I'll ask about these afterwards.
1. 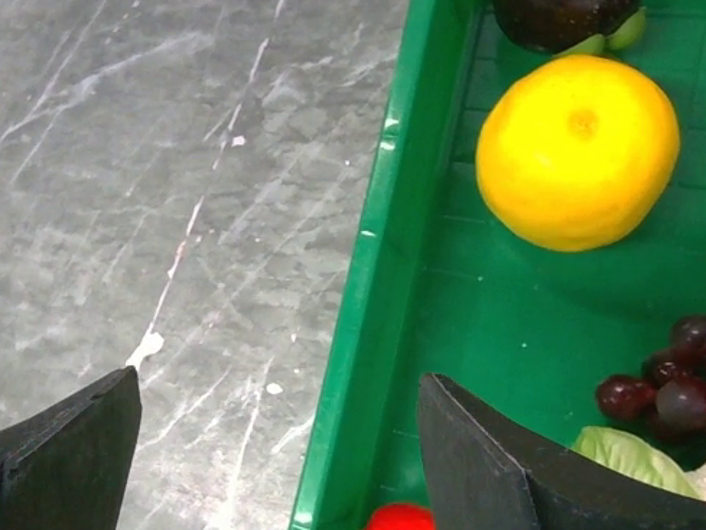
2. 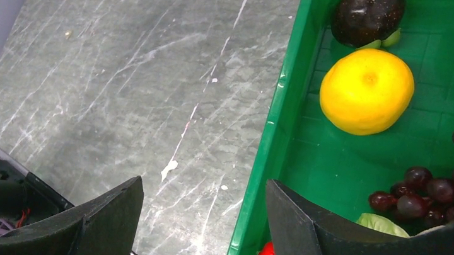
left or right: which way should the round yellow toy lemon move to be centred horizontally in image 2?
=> left
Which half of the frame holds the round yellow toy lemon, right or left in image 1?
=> right
